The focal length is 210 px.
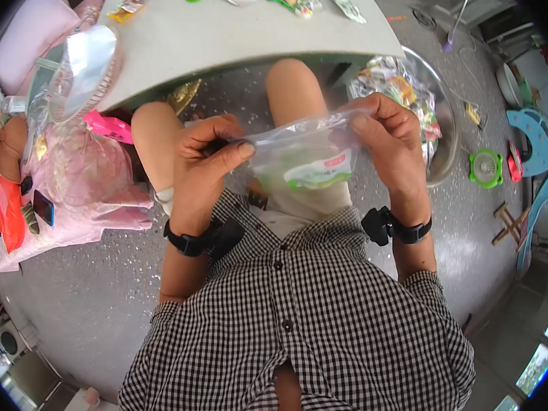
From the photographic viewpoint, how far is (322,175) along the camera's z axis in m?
0.25

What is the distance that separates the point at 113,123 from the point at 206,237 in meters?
0.36

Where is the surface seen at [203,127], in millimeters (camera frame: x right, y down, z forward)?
(-65, -72, 176)

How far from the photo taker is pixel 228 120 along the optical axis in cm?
18.5

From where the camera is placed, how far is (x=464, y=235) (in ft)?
2.96

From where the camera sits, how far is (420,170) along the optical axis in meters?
0.18

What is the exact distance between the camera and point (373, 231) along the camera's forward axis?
0.26 m

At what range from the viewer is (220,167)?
178mm

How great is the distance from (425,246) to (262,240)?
0.872 feet

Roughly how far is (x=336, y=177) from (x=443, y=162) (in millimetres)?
838

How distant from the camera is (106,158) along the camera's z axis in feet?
1.40

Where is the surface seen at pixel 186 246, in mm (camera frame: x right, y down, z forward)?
(-111, 52, 248)

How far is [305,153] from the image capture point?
0.853ft

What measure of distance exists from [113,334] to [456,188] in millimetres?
2211

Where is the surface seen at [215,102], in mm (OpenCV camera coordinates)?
(-231, -414, 747)

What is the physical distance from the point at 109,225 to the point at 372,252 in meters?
1.03

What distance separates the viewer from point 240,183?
0.55 meters
